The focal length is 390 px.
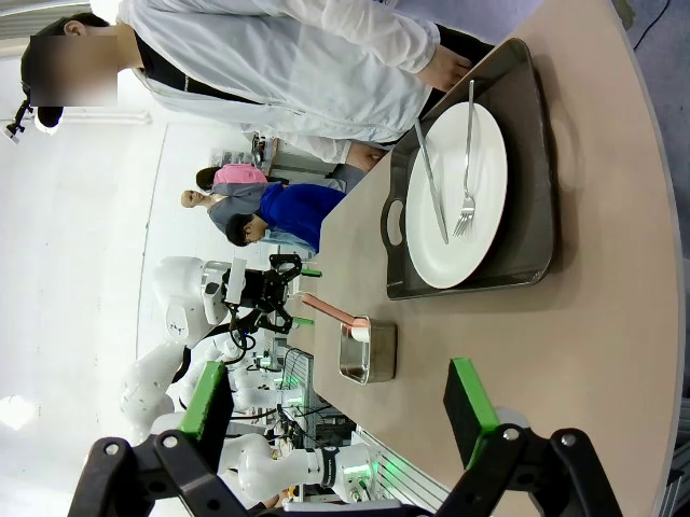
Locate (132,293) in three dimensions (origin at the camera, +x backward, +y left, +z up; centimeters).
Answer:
(-450.3, 274.7, -36.1)

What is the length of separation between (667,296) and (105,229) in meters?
5.425

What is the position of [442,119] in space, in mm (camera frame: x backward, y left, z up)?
(-542, -143, 217)

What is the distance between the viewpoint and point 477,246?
1.494 feet

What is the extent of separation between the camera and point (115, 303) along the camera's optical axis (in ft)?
14.438

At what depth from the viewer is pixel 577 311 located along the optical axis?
31.7 centimetres

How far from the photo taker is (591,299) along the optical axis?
0.302 meters

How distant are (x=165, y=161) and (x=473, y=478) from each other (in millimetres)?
5588

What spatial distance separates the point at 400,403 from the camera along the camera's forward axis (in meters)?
0.647

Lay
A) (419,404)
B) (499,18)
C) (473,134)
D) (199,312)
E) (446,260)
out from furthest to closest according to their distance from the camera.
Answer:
(499,18), (199,312), (419,404), (446,260), (473,134)

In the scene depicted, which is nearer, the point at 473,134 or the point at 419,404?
the point at 473,134

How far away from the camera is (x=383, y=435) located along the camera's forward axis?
0.702 m

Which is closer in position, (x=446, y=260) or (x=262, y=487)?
(x=446, y=260)

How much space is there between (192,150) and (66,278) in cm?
246.4

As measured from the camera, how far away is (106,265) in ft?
14.413

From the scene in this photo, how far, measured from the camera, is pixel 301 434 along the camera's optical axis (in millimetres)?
2178

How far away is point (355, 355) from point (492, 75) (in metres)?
0.613
